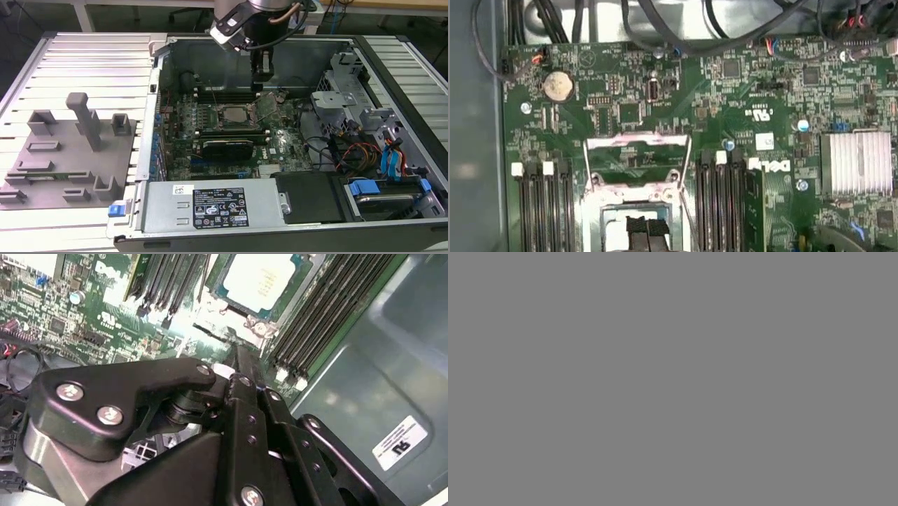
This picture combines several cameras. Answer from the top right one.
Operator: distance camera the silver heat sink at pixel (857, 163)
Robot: about 23.9 cm
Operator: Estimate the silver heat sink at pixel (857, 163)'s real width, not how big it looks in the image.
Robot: about 5.1 cm
